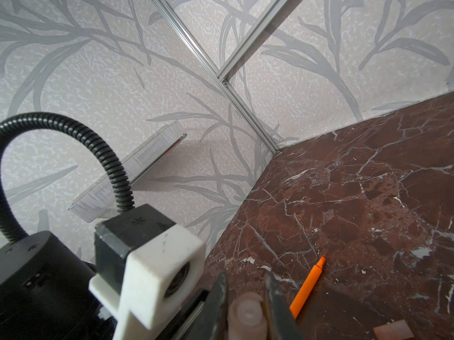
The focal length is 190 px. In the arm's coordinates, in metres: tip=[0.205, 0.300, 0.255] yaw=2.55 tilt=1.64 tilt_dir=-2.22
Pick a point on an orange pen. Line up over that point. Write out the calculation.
Orange pen: at (299, 301)
Where the gripper would land: below the image
Offset right in the image ≈ -0.076 m
Offset up in the image ≈ 0.153 m
Image right, in the arm's axes = (cos(yaw), sin(yaw)) = (cos(2.55), sin(2.55)) = (-0.830, 0.558)
Image up, in the arm's axes = (-sin(yaw), cos(yaw)) = (-0.558, -0.830)
Move = offset right * image right + offset up * image up = -0.076 * (-0.830, 0.558) + 0.153 * (-0.558, -0.830) = (-0.022, -0.169) m
New position = tip + move = (0.205, 0.300) + (-0.022, -0.169) = (0.183, 0.131) m
Distance to move = sqrt((-0.022)^2 + (-0.169)^2) = 0.170 m
Lined up already (within 0.02 m)? 0.170 >= 0.02, so no
